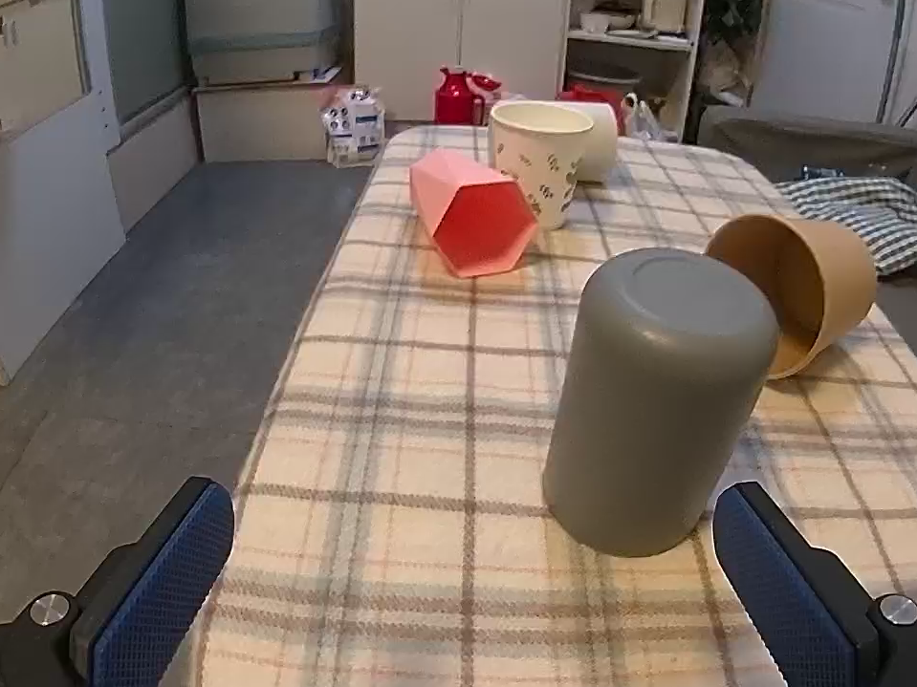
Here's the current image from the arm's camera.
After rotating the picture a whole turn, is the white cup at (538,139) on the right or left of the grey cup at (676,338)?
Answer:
Left
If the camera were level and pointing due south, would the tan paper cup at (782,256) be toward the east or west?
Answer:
West
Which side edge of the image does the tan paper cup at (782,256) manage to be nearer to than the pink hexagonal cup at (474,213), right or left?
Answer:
Right
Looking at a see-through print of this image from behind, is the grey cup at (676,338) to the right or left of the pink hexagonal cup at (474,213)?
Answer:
Left
